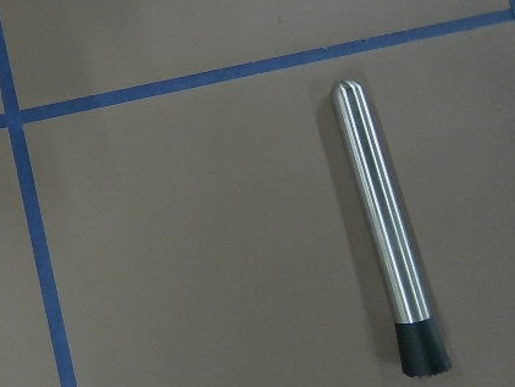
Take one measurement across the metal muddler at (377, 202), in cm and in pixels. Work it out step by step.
Physical size ≈ 20.7 cm
Opposite edges: (341, 81), (429, 374)
Size in the image = √((429 − 341)² + (374 − 81)²) = 306 px
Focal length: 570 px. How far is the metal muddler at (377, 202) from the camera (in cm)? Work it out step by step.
Distance from the camera = focal length × physical size ÷ size in the image = 570 × 20.7 ÷ 306 = 38.6 cm
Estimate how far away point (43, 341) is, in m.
0.37
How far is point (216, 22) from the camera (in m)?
0.42
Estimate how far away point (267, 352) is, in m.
0.39
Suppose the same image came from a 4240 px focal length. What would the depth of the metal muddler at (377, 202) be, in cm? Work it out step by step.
Distance from the camera = focal length × physical size ÷ size in the image = 4240 × 20.7 ÷ 306 = 286.8 cm
